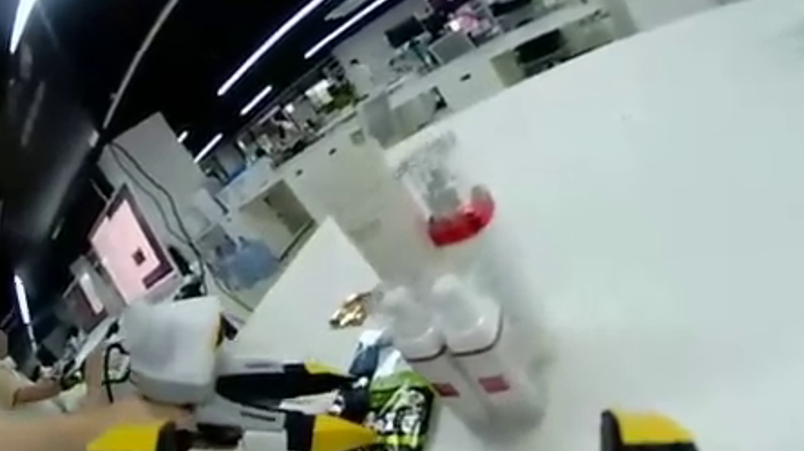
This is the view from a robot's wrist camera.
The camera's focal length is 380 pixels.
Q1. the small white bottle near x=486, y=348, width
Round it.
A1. I'd say 3 centimeters.

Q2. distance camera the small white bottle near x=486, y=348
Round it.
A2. Around 18 centimeters.

